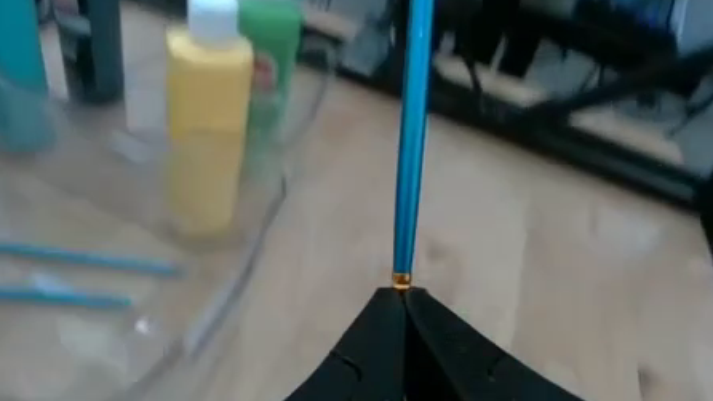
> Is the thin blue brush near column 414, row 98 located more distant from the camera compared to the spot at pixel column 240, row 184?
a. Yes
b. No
b
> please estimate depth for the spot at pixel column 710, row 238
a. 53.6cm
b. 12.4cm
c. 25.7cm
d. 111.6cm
a
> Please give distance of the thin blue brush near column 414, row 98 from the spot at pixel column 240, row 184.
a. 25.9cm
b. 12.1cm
a
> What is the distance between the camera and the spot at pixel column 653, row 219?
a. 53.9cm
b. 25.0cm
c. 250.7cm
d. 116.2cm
a
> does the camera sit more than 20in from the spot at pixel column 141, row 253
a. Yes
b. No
b
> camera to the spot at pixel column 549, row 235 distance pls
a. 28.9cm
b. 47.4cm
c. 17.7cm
b
